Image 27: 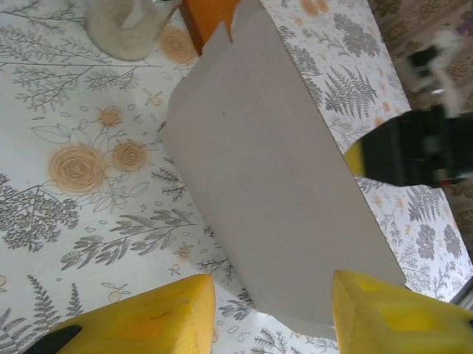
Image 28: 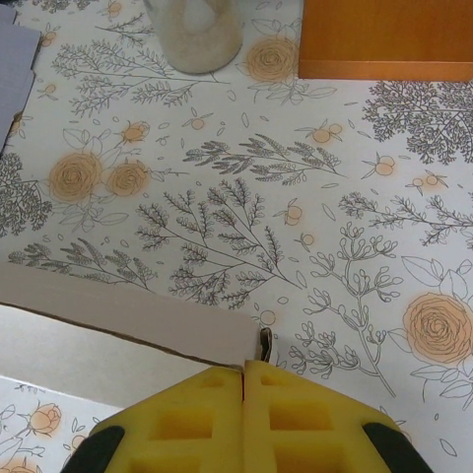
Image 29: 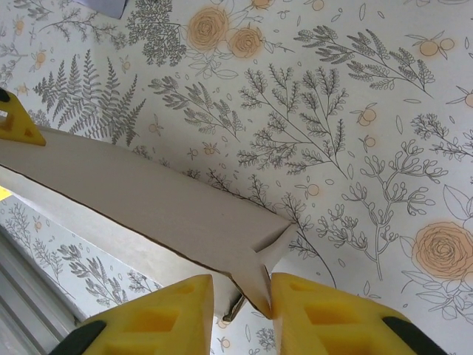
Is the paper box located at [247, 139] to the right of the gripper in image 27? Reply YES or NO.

NO

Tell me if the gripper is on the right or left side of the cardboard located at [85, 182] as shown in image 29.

right

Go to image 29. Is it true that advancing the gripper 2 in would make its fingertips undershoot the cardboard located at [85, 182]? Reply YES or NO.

YES

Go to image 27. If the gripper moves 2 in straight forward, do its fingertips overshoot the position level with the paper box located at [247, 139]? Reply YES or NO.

NO

